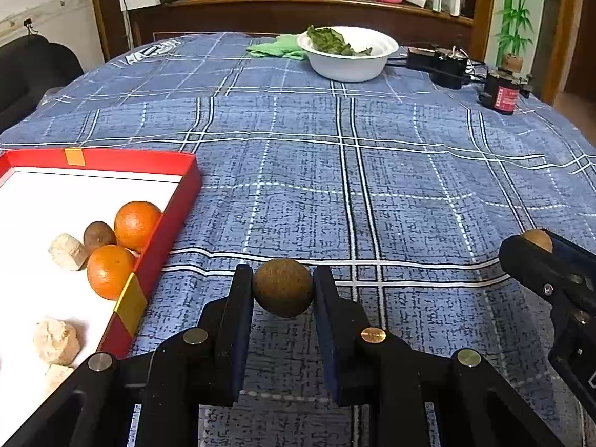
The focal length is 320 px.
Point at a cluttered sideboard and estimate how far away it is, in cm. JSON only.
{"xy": [300, 6], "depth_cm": 73.2}
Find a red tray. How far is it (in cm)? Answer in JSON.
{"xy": [184, 192], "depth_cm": 21.9}
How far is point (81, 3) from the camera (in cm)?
115.3
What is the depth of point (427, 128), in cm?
31.8
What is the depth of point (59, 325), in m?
0.13
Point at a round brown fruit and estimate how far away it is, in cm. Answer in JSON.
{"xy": [283, 295], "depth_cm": 10.5}
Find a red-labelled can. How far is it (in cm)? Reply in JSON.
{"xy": [500, 97], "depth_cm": 35.2}
